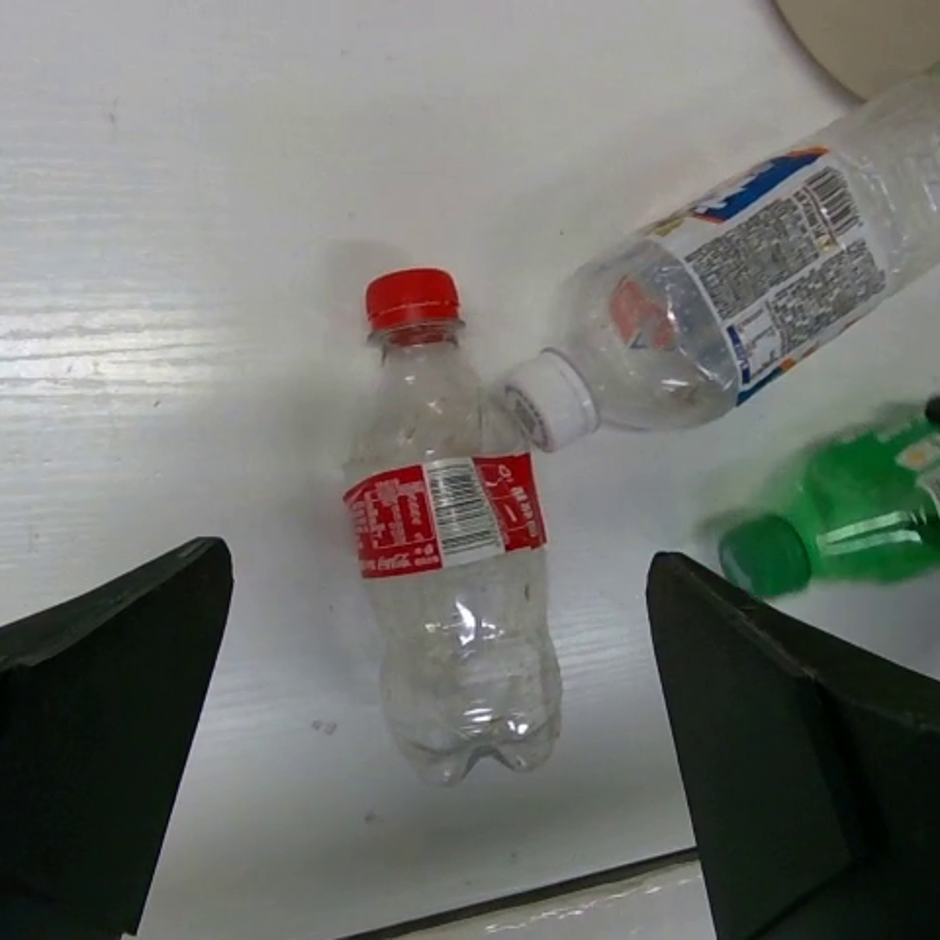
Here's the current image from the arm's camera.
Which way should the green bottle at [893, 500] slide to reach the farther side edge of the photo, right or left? left
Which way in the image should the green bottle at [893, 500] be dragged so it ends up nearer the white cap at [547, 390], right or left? left
